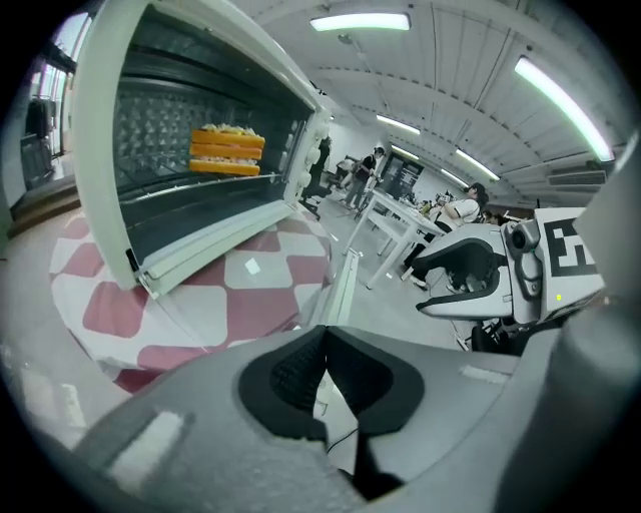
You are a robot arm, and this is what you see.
### What's the depth of the spot at pixel column 200, row 218 in this frame? [inches] No need to be exact. Reply in plain English.
About 7 inches.

### How far apart are the orange layered food at column 228, row 150 and the spot at pixel column 255, row 297 in real space, point to point? [inches] No need to be exact. Reply in plain English.
~8 inches

### So how far is the spot at pixel column 321, row 239 from the spot at pixel column 208, row 158? [inches] No need to be exact. Reply in plain English.
Estimated: 10 inches.

### Depth estimate for the orange layered food at column 228, row 150, please. [inches] No need to be exact. Reply in plain English.
Close to 7 inches.

### Estimate how far from the lens the spot at pixel column 292, row 299 is. [inches] No need to be exact. Reply in plain English.
The camera is 8 inches from the spot at pixel column 292, row 299.

